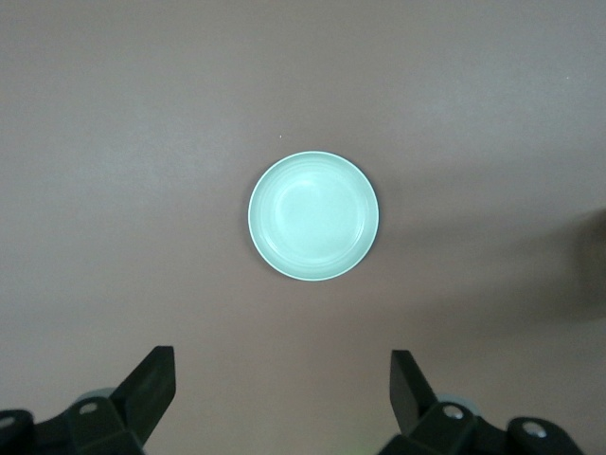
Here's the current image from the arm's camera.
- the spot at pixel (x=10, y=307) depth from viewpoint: 57.7 cm.
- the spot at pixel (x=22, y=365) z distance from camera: 59.2 cm.
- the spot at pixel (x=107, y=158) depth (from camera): 53.5 cm.
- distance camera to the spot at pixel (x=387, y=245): 54.7 cm.
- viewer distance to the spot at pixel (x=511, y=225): 53.7 cm.
